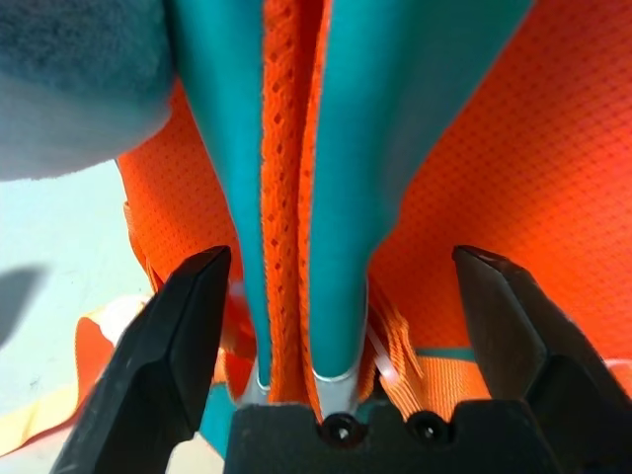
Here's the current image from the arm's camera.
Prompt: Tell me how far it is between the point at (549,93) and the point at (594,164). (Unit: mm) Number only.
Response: 23

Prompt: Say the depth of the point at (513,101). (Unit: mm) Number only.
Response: 100

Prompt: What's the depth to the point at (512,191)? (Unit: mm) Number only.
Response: 112

